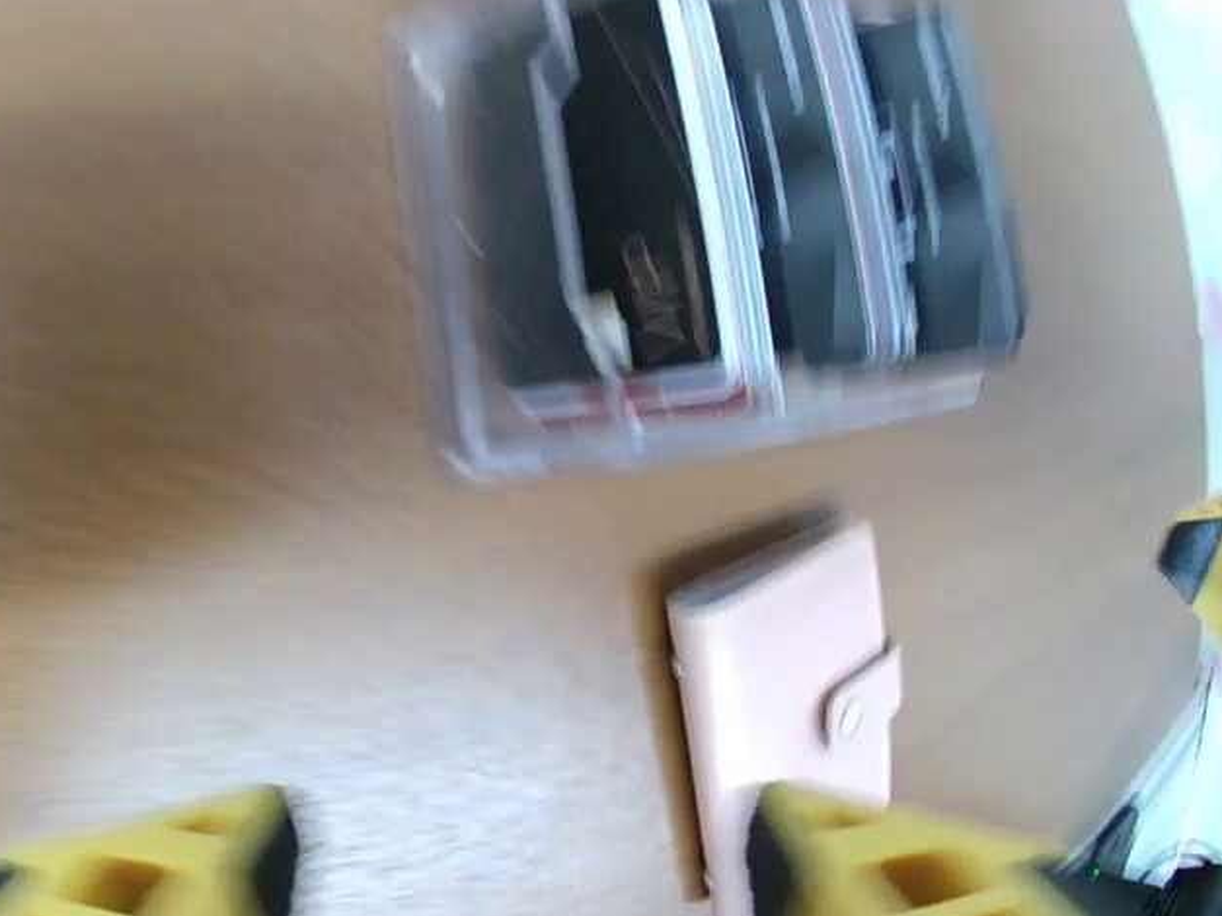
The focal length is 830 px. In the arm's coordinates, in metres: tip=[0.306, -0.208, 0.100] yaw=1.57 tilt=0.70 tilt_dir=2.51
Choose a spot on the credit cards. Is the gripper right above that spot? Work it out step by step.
Credit cards: pixel (646, 244)
Going straight down, the gripper lands at: (353, 653)
Error right in the image ≈ 0.045 m
Error up in the image ≈ 0.084 m
Image right, in the arm's axes = (cos(yaw), sin(yaw)) = (cos(1.57), sin(1.57)) = (0.001, 1.000)
Image up, in the arm's axes = (-sin(yaw), cos(yaw)) = (-1.000, 0.001)
Move = error right × image right + error up × image up = 0.045 × (0.001, 1.000) + 0.084 × (-1.000, 0.001) = (-0.084, 0.045) m
New position = tip + move = (0.306, -0.208) + (-0.084, 0.045) = (0.222, -0.163) m
Length of the move = √((-0.084)² + 0.045²) = 0.095 m
Lined up (within 0.02 m)? 0.095 ≥ 0.02, so no
